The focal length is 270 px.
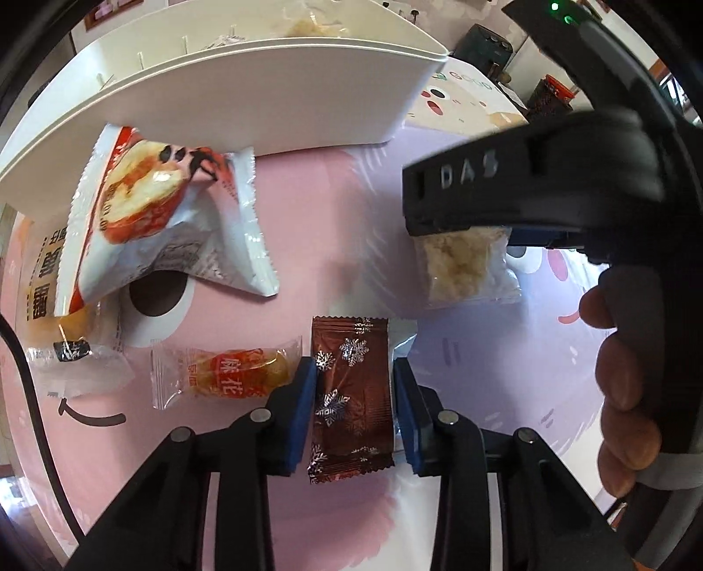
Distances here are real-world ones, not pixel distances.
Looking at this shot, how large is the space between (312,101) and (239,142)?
48 millimetres

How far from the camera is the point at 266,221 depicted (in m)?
0.143

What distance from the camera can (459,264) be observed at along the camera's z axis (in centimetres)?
12.5

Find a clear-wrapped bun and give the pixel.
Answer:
[62,346]

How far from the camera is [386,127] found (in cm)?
15.5

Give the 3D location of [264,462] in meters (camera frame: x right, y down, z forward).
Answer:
(-0.023, 0.045, 0.062)

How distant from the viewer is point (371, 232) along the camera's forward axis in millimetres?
154

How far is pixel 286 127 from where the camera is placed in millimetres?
131

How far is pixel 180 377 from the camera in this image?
4.39 inches

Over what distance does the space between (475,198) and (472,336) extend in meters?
0.107

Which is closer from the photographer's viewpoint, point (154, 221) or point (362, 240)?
point (154, 221)

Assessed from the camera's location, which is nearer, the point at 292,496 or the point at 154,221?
the point at 154,221

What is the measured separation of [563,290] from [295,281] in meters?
0.219

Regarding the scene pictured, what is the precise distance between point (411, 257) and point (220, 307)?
0.109 metres

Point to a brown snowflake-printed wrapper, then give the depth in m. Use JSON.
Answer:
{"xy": [349, 402], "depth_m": 0.102}

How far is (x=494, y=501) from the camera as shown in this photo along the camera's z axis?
11.5cm

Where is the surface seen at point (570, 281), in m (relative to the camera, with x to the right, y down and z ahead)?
(0.206, -0.015, 0.188)

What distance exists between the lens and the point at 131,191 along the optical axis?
6.2 cm

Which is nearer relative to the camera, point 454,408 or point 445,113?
point 454,408
